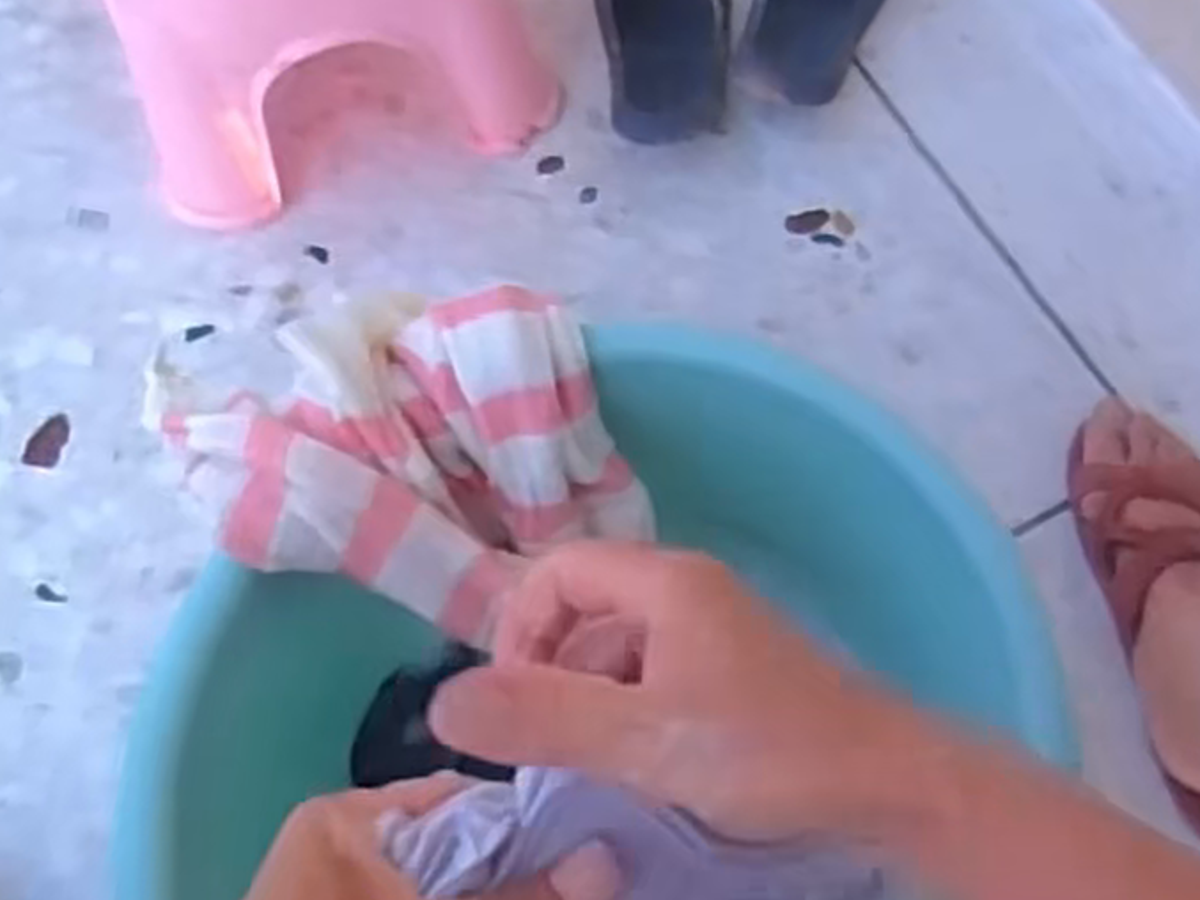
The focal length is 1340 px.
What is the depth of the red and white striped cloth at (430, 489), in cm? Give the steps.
Edges: (189, 482), (642, 482)
True span ≈ 17.5 cm
Span in the image = 642 - 189 = 453 px
Depth = focal length · true span / span in the image = 1340 · 17.5 / 453 = 51.8 cm
